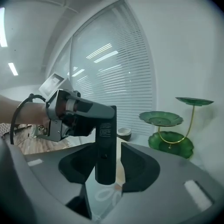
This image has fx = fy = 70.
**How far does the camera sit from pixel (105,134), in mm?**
around 127 mm

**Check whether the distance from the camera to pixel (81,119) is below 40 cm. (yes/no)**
yes

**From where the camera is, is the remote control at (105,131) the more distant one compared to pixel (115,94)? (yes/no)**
no

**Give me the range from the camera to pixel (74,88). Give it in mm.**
around 888 mm

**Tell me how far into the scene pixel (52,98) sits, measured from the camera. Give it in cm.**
around 10 cm

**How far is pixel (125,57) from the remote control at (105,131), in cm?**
around 57 cm

